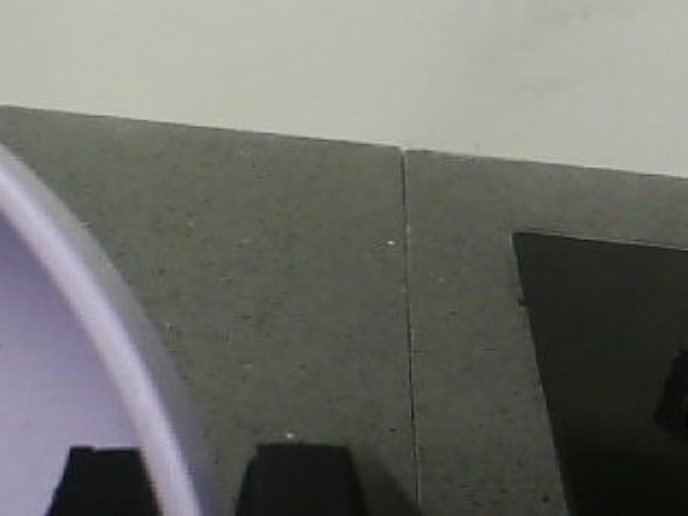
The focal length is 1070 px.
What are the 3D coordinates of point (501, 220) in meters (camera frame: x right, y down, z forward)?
(0.091, -0.022, 0.648)

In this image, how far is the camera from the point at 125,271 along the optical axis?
56.0 cm

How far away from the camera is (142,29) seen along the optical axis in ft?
2.25

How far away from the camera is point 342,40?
0.69 m

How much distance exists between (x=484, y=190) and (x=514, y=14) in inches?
4.29

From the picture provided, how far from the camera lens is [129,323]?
0.09 m

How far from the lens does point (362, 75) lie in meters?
0.70

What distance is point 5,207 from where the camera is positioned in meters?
0.10

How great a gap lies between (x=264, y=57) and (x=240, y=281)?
0.627 ft

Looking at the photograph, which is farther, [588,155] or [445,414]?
[588,155]

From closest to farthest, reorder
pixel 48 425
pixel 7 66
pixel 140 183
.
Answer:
1. pixel 48 425
2. pixel 140 183
3. pixel 7 66

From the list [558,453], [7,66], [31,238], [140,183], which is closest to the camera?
[31,238]

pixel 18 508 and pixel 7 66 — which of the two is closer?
pixel 18 508

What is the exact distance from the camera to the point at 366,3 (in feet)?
2.21

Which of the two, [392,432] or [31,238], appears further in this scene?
[392,432]

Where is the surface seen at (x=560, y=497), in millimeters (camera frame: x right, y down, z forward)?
(87, 98, 459)

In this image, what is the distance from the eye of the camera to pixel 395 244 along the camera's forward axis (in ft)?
2.01

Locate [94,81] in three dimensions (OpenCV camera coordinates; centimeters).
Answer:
(-16.5, -11.8, 70.4)

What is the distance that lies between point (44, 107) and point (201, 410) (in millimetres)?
326

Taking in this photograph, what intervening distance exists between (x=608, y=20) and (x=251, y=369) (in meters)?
0.33

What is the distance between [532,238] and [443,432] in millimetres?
179

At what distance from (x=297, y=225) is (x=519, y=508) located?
230 mm

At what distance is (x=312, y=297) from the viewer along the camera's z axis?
56.1cm
